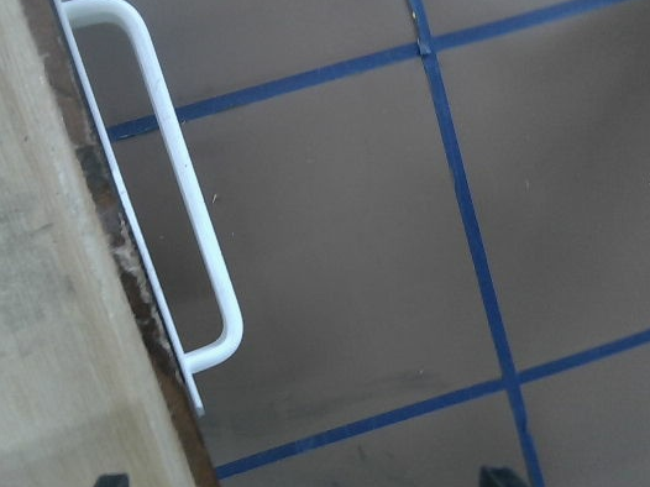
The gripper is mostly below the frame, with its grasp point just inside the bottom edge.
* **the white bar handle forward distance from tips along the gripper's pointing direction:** 9.5cm
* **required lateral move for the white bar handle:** Left
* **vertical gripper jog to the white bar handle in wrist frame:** Up 16.1cm
